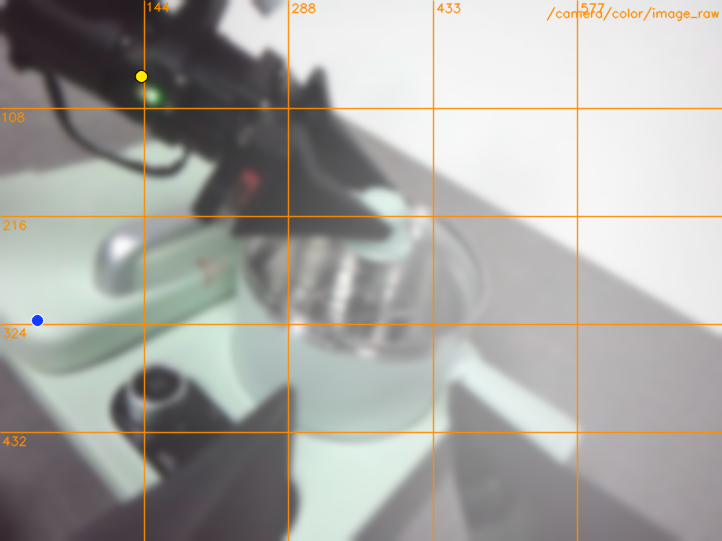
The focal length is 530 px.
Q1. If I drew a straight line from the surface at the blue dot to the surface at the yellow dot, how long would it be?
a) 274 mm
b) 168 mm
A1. b)

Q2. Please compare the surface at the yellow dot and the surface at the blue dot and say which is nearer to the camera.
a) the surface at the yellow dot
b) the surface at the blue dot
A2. a)

